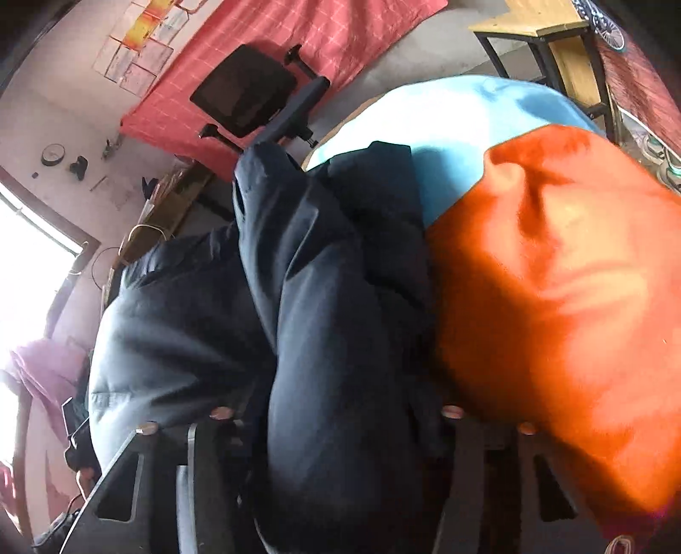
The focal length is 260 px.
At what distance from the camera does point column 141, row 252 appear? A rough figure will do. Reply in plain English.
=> The distance between the lens and point column 141, row 252 is 82 cm.
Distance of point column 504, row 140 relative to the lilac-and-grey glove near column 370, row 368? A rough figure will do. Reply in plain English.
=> I can't find the lilac-and-grey glove in this picture.
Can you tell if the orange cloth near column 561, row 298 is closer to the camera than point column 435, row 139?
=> Yes
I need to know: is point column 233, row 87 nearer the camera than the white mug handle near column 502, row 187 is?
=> I can't answer that: there isn't a white mug handle in the photo.
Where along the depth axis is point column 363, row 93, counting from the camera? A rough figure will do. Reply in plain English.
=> The range from the camera to point column 363, row 93 is 120 cm.
